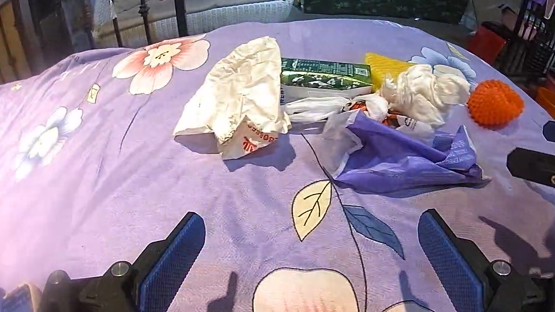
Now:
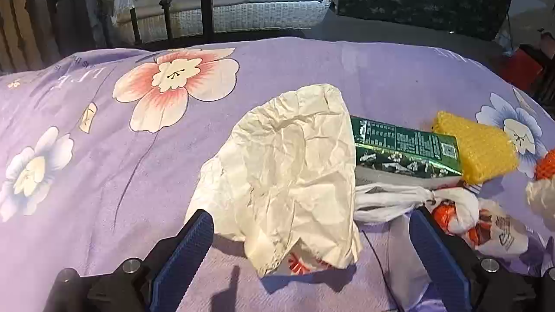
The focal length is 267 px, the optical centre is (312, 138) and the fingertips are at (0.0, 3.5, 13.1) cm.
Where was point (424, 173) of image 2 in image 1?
[341, 86]
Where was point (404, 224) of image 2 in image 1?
[329, 121]
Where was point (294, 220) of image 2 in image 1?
[243, 108]
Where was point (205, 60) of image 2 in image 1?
[184, 43]
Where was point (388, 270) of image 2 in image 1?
[320, 155]
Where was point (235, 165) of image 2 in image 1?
[208, 99]
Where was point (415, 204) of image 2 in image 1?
[337, 108]
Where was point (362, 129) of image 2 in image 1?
[294, 63]
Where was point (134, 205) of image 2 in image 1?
[135, 135]
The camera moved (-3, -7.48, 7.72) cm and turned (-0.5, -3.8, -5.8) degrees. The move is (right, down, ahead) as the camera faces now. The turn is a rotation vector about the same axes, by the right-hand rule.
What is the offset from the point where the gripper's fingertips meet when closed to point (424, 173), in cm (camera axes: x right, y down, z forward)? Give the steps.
Match in image 1: (341, 86)
Lens distortion: small
With the camera's turn undone = (341, 86) rotated by (0.5, 3.8, 5.8) degrees = (364, 87)
Parallax in y = 87 - 173 = -86 px
Pixels from centre = 87 - 138 = -51 px
Depth = (focal length * move down - pixels from centre * move ahead) / parallax = (267 * (-7.48) - (-51) * 7.72) / (-86) = (-1997.16 - (-393.72)) / (-86) = -1603.44 / (-86) = 18.6 cm
Right of the camera ≈ 8.4 cm
Down from the camera ≈ 2.7 cm
Offset = (right, down, depth) - fingertips = (8.4, 2.7, 18.6) - (0.0, 3.5, 13.1) = (8.4, -0.8, 5.5) cm
Is that point where the fingertips would close? no
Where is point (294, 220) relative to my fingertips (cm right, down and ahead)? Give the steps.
Match in image 1: (243, 108)
Lens distortion: small
With the camera's turn undone = (243, 108) rotated by (0.5, 3.8, 5.8) degrees = (265, 100)
Parallax in y = 100 - 220 = -120 px
Pixels from centre = 100 - 138 = -38 px
Depth = (focal length * move down - pixels from centre * move ahead) / parallax = (267 * (-7.48) - (-38) * 7.72) / (-120) = (-1997.16 - (-293.36)) / (-120) = -1703.8 / (-120) = 14.2 cm
Right of the camera = (x - centre x) * depth / focal length = (294 - 312) * 14.2 / 267 = -1.0 cm
Down from the camera = (y - centre y) * depth / focal length = (220 - 138) * 14.2 / 267 = 4.4 cm
Offset = (right, down, depth) - fingertips = (-1.0, 4.4, 14.2) - (0.0, 3.5, 13.1) = (-1.0, 0.9, 1.1) cm
Is that point where the fingertips would close? maybe
